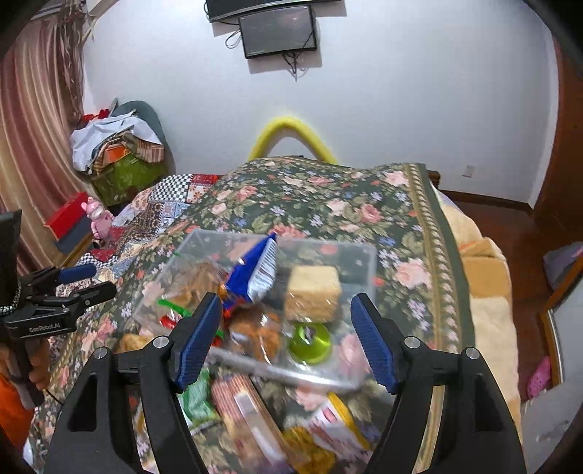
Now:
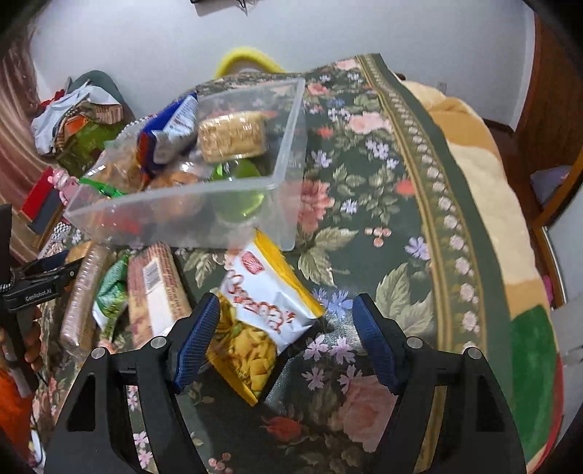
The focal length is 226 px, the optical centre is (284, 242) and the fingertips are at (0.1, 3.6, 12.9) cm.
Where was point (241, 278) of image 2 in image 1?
[322, 423]
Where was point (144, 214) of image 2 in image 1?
[231, 357]
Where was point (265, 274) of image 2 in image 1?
[339, 425]
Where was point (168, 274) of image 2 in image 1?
[261, 407]
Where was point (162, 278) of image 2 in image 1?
[258, 412]
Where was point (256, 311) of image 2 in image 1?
[330, 442]
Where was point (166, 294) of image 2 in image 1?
[267, 425]
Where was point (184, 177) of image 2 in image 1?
[270, 331]
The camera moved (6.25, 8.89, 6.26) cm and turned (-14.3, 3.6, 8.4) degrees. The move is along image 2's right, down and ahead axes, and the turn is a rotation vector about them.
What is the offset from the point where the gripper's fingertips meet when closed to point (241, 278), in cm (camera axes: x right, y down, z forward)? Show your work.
Same point in image 1: (322, 423)
Lens distortion: too large to triangulate
Estimated depth: about 11.6 cm
Right of the camera = (x - centre x) * depth / focal length = (241 - 284) * 11.6 / 226 = -2.2 cm
Down from the camera = (y - centre y) * depth / focal length = (278 - 242) * 11.6 / 226 = 1.8 cm
Offset = (right, down, depth) - fingertips = (-2.2, 1.8, 11.6) - (0.1, 3.6, 12.9) = (-2.3, -1.8, -1.3) cm
Is that point where the fingertips would close? no
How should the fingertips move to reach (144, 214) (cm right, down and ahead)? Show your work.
Same point in image 1: (231, 357)
Lens distortion: too large to triangulate
Estimated depth: about 13.8 cm
Right of the camera: about -10.0 cm
Down from the camera: about -2.0 cm
Offset = (right, down, depth) - fingertips = (-10.0, -2.0, 13.8) - (0.1, 3.6, 12.9) = (-10.1, -5.6, 0.9) cm
Is that point where the fingertips would close? no
